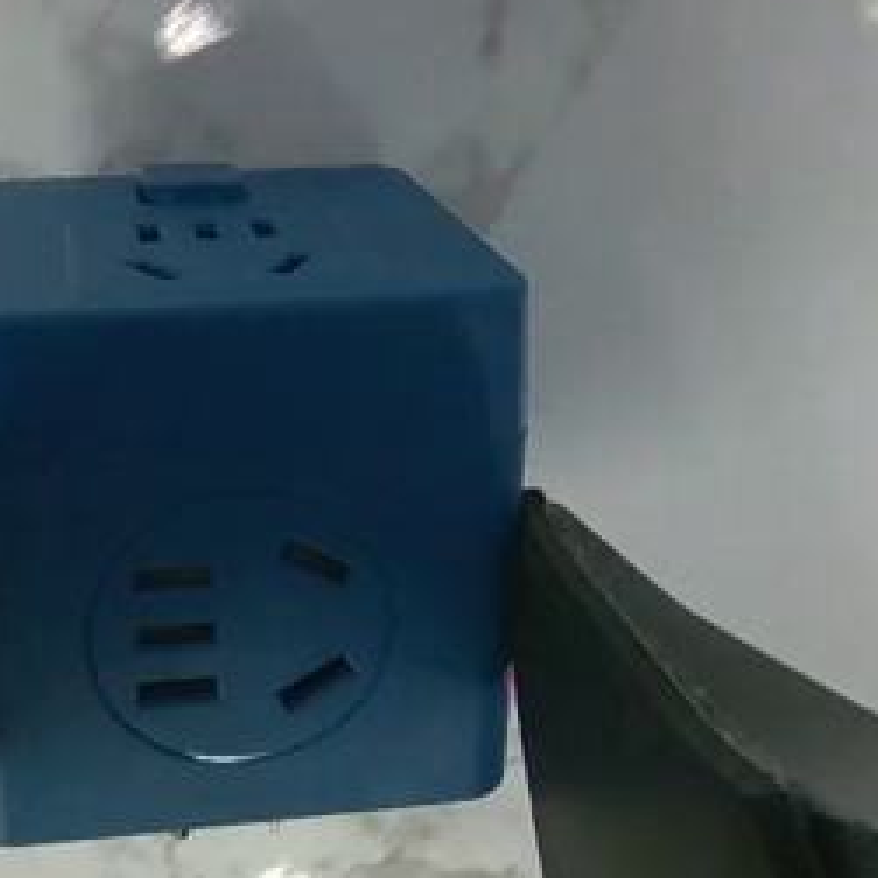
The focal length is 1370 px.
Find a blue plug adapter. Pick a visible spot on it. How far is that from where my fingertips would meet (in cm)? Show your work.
Where the fingertips would meet: pixel (242, 530), depth ≈ 14.9 cm
Blue plug adapter: pixel (222, 397), depth ≈ 13.0 cm
Forward = object depth − fingertip depth = 13.0 − 14.9 = -1.9 cm
Right of the fingertips ≈ -0.2 cm
Down from the fingertips ≈ -1.5 cm
Distance = √(forward² + right² + down²) = √((-1.9)² + (-0.2)² + (-1.5)²) = 2.4 cm
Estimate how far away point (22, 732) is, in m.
0.14
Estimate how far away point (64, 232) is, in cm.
15.3
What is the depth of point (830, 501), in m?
0.19
